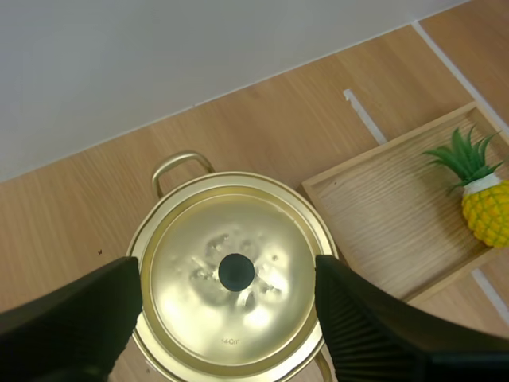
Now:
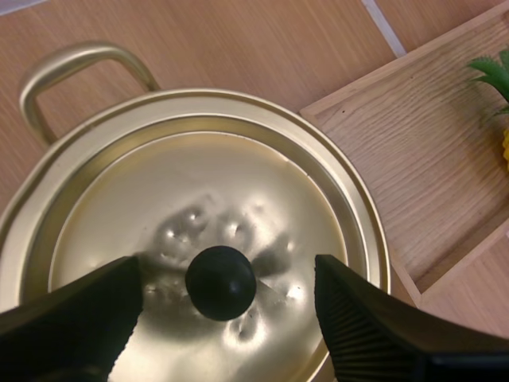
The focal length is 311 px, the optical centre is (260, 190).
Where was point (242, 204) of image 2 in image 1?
[252, 234]
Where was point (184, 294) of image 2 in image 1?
[217, 278]
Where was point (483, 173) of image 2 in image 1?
[450, 231]
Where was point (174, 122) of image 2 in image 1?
[219, 189]
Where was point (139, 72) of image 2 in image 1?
[204, 164]
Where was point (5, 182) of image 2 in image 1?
[126, 219]
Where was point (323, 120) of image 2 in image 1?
[320, 189]
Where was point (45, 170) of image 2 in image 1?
[157, 210]
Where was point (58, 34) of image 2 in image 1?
[162, 137]
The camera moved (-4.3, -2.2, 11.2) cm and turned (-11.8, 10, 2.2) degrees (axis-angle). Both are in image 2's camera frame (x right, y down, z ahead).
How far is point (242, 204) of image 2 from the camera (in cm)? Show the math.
In image 1: (252, 234)
Lens distortion: small
Without the rotation = (252, 234) rotated by (11.8, -10, -2.2) degrees = (197, 171)
Parallax in x = 197 - 242 = -45 px
Pixels from centre = 197 - 260 = -63 px
Depth = (focal length * move right - pixels from centre * move ahead) / parallax = (311 * (-4.3) - (-63) * 11.2) / (-45) = (-1337.3 - (-705.6)) / (-45) = -631.7 / (-45) = 14.0 cm
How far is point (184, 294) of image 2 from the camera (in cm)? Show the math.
In image 1: (217, 278)
Lens distortion: small
Without the rotation = (217, 278) rotated by (11.8, -10, -2.2) degrees = (165, 216)
Parallax in y = 216 - 294 = -78 px
Pixels from centre = 216 - 190 = 26 px
Depth = (focal length * move down - pixels from centre * move ahead) / parallax = (311 * (-2.2) - 26 * 11.2) / (-78) = (-684.2 - 291.2) / (-78) = -975.4 / (-78) = 12.5 cm
